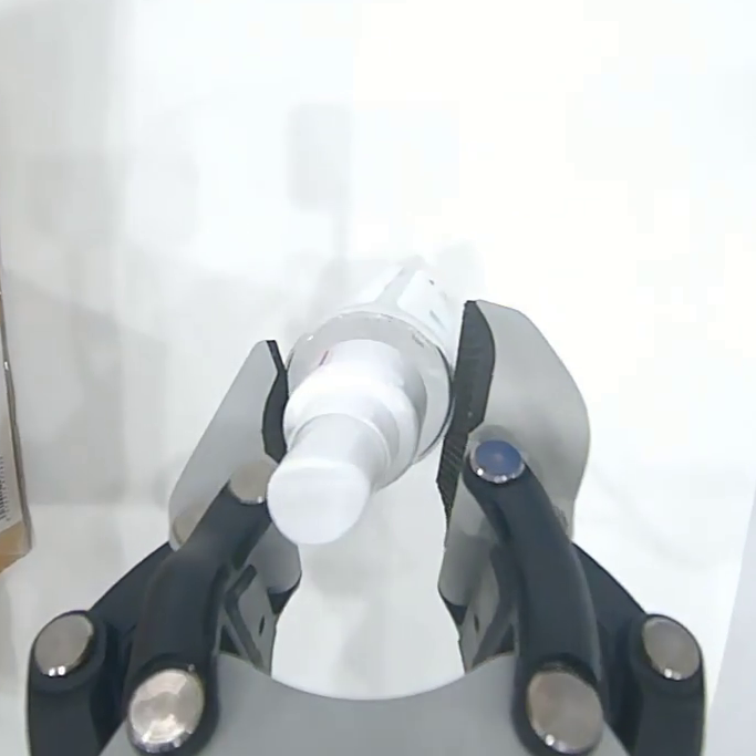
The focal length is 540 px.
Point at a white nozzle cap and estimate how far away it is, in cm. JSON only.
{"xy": [324, 482], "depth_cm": 7.6}
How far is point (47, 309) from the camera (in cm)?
24.9
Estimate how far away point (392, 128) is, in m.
0.21
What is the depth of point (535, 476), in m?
0.09
